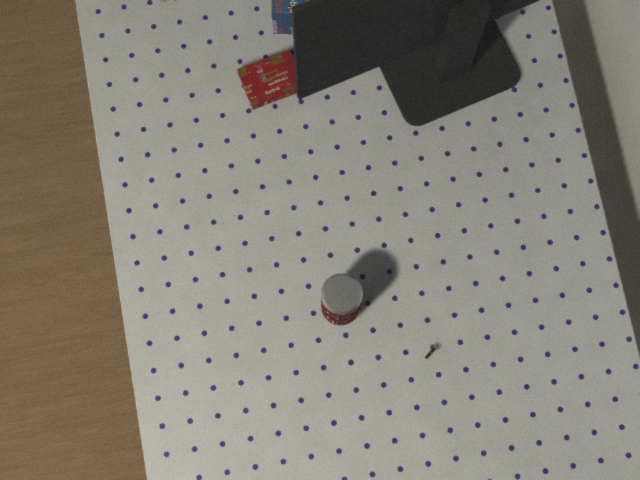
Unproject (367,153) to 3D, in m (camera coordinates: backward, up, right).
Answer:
(-2.010, 0.148, 0.081)

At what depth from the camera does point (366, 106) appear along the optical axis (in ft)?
6.65

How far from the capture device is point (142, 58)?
2.05 m

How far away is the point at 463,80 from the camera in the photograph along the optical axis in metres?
2.03

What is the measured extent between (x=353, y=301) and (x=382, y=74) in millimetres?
441

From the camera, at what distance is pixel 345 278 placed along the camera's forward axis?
183.9 centimetres

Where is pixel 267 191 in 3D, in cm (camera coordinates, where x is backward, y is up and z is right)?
(-199.5, 8.2, -8.9)

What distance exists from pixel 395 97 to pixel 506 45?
0.22 m

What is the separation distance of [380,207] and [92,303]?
862 mm

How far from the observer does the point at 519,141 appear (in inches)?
79.30

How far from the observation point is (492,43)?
6.701 feet

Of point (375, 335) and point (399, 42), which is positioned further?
point (375, 335)

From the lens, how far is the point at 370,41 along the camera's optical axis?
1.77m

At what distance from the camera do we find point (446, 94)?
2022 millimetres

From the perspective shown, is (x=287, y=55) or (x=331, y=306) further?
(x=287, y=55)

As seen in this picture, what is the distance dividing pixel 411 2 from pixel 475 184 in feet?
1.37

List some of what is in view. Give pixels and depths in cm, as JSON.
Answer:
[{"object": "monitor", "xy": [398, 32], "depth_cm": 178.1}]

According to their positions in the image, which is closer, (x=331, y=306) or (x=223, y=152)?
(x=331, y=306)
